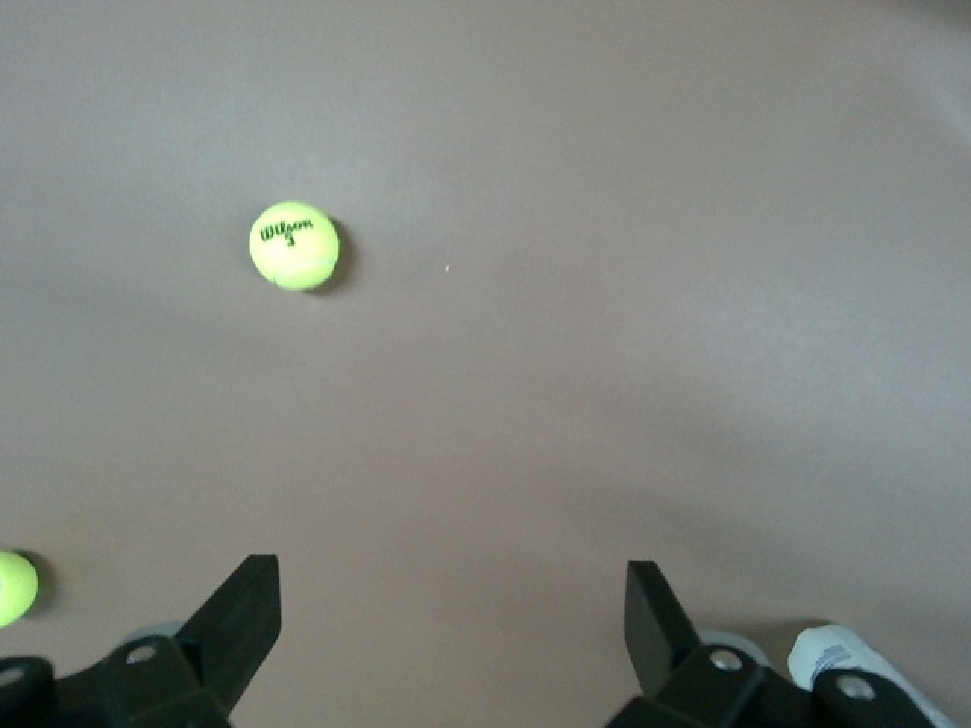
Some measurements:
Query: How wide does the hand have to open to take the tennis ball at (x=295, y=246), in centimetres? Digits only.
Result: 6.7
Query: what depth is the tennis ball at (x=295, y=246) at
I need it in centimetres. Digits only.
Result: 44.7
